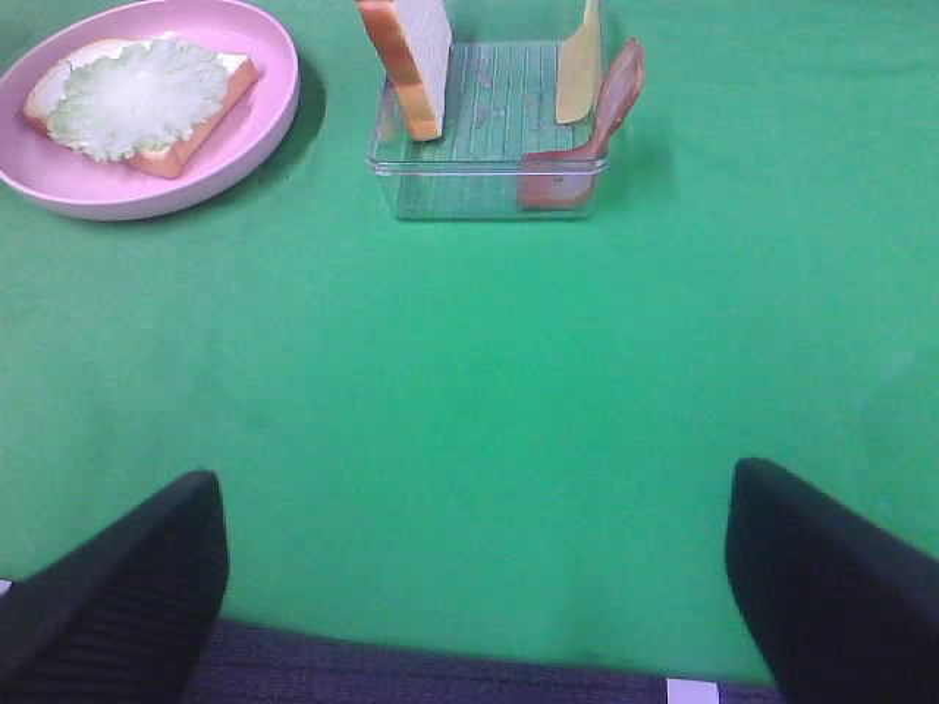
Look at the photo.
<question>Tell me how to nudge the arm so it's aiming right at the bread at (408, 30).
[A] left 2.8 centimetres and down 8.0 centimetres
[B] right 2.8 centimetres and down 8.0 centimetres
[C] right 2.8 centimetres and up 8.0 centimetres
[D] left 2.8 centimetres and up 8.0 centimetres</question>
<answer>D</answer>
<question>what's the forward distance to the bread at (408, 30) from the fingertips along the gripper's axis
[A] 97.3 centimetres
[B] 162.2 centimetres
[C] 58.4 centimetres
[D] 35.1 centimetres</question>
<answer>D</answer>
